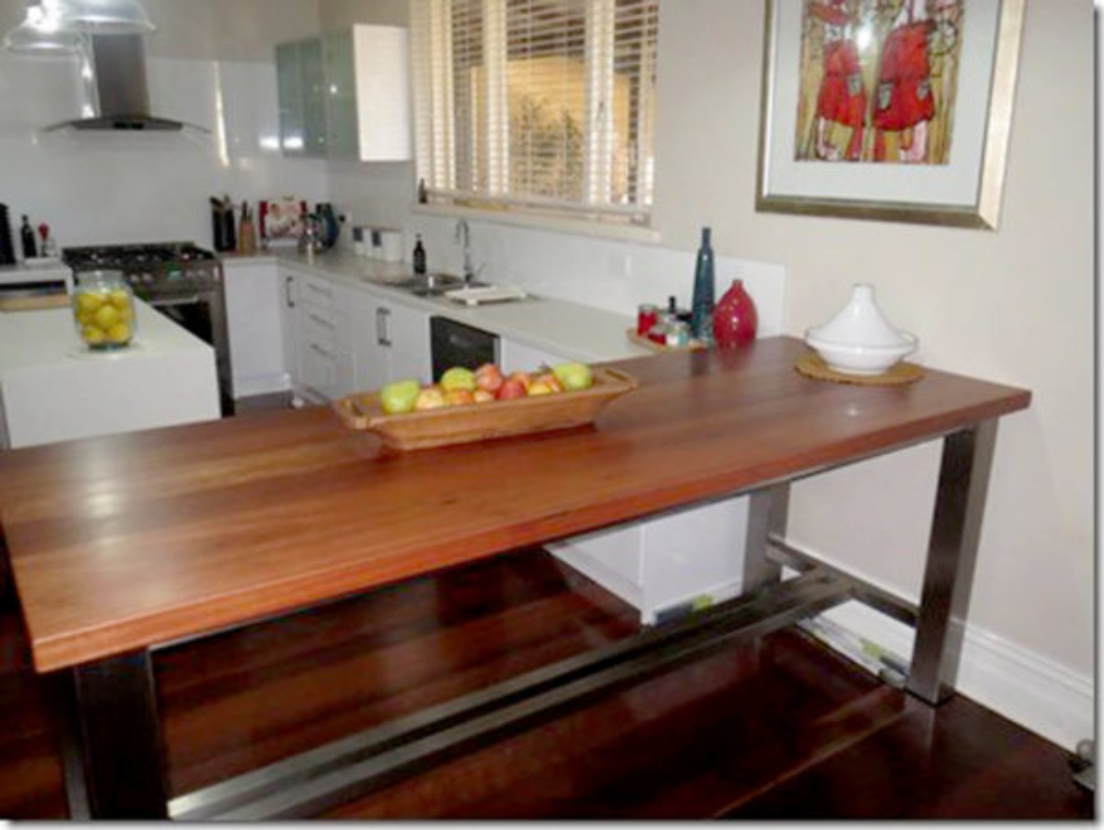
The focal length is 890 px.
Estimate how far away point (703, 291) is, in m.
2.89
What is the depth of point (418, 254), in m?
4.64
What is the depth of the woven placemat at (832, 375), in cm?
228.1
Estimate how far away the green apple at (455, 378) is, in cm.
182.5
